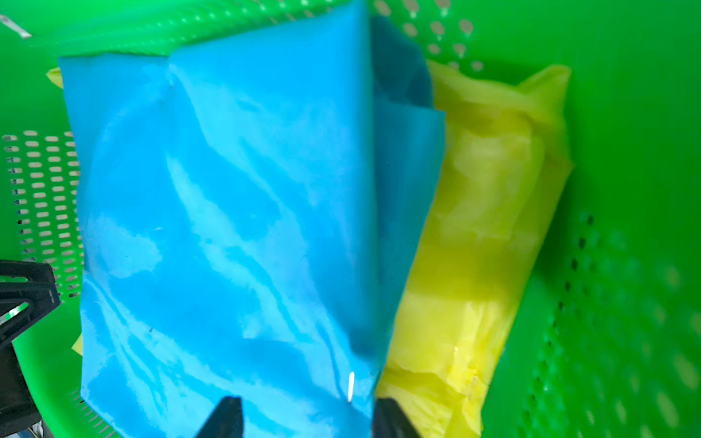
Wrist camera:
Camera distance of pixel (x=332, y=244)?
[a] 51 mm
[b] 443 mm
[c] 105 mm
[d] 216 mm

[c] 105 mm

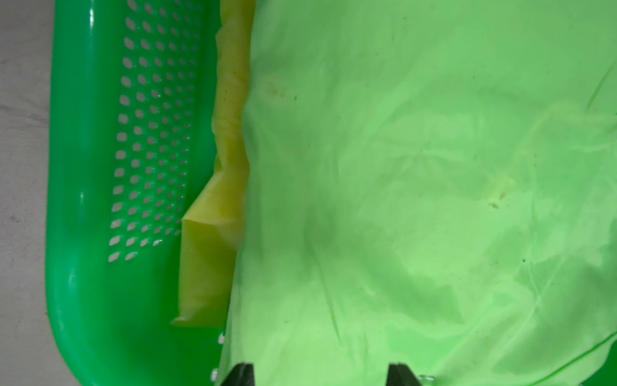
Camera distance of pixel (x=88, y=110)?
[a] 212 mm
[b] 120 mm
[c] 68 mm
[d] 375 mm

[b] 120 mm

